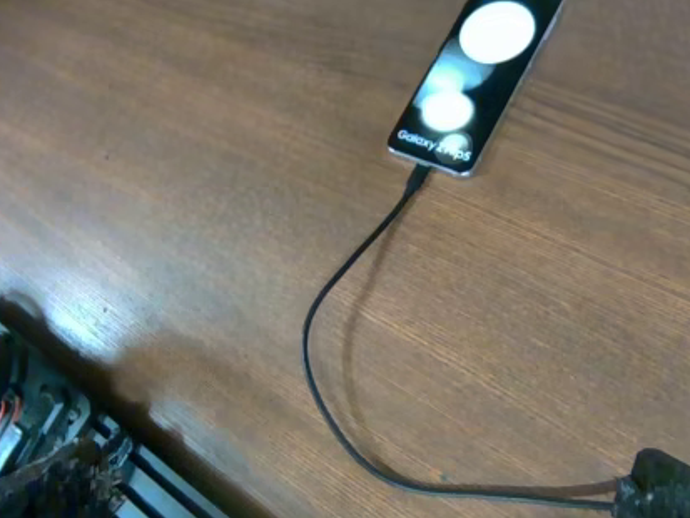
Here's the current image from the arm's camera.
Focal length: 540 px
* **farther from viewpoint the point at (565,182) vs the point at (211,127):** the point at (211,127)
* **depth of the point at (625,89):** 369 millimetres
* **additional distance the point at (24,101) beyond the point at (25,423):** 194 millimetres
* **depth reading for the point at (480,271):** 358 millimetres
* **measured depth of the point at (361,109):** 437 millimetres
